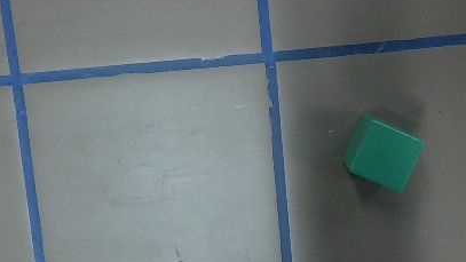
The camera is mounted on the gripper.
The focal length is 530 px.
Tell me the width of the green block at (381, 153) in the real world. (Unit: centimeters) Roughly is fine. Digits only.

6

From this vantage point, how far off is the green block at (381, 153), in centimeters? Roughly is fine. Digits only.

45

